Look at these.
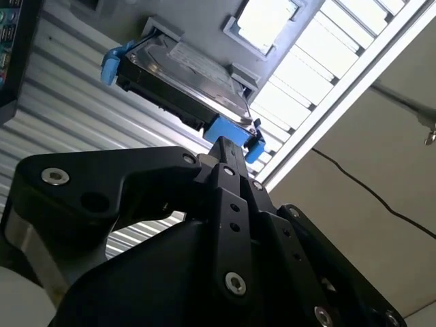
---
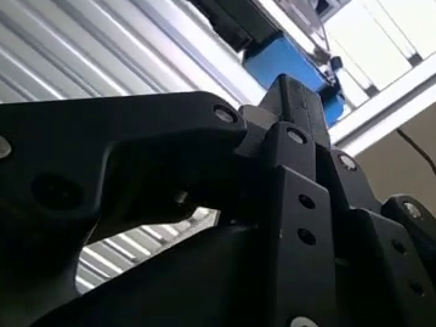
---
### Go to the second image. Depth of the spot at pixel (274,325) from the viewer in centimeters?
Roughly 6.5 cm.

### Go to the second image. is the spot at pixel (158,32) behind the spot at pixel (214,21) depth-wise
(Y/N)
Y.

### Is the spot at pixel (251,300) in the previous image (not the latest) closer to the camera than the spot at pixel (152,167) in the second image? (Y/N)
Y.

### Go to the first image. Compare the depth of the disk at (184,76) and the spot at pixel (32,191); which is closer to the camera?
The spot at pixel (32,191).

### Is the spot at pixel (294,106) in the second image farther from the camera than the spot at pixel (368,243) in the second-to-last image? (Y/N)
N.

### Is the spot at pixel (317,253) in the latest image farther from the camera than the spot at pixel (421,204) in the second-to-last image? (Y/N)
N.

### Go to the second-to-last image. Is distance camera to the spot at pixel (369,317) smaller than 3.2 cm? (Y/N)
N.

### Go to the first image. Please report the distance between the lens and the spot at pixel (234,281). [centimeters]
Roughly 6.5 cm.

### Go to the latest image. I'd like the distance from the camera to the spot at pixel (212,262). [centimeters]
Roughly 8.0 cm.

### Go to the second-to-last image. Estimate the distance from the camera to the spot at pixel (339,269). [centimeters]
Roughly 9.0 cm.

